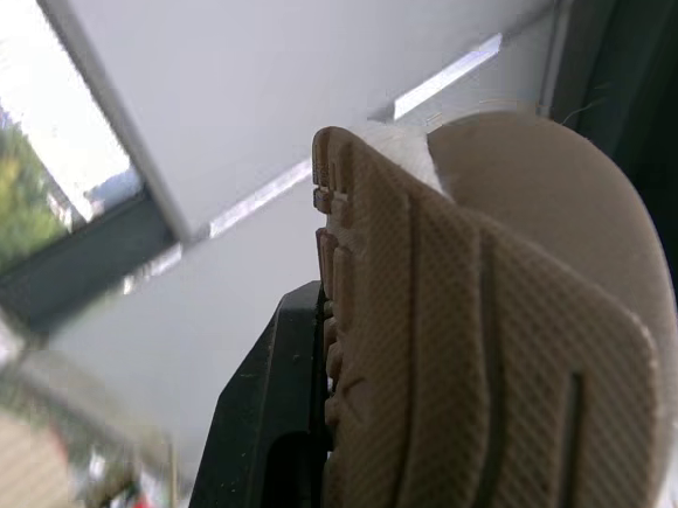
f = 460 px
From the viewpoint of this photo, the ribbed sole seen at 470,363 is 0.05 meters away.
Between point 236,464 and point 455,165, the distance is 0.05 meters.
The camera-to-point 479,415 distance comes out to 0.05 meters.
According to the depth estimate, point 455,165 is 0.07 meters from the camera.
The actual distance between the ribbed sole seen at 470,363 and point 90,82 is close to 0.98 meters.
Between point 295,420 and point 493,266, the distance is 0.03 meters.
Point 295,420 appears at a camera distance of 0.06 meters.
